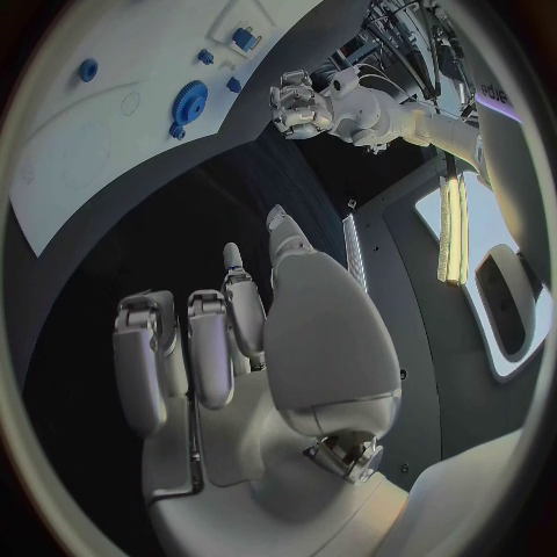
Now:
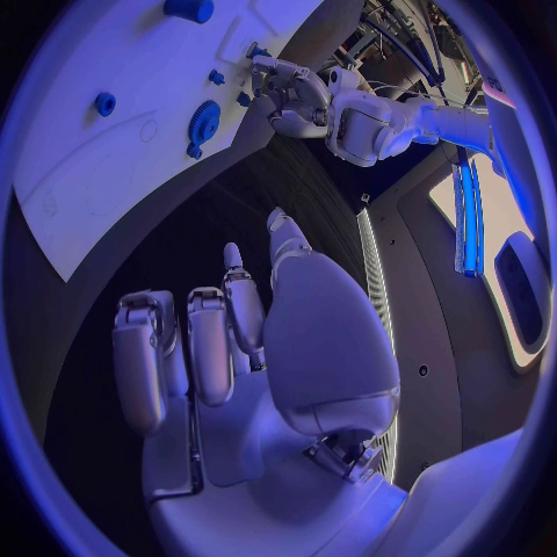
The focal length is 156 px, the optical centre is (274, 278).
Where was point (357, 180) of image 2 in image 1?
[345, 184]
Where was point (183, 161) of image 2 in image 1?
[165, 141]
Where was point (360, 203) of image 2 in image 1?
[346, 209]
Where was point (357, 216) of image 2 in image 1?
[343, 221]
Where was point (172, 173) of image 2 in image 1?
[152, 152]
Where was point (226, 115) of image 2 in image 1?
[214, 98]
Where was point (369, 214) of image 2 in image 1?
[355, 219]
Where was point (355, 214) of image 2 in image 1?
[341, 218]
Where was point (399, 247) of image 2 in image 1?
[383, 255]
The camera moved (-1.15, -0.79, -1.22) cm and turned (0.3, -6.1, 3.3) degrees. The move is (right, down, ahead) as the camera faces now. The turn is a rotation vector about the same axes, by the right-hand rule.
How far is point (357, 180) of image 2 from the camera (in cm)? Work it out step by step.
Match in image 1: (345, 184)
Lens distortion: too large to triangulate
Depth ≈ 207.8 cm
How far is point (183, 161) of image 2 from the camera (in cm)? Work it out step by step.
Match in image 1: (165, 141)
Lens distortion: too large to triangulate
Depth ≈ 20.4 cm
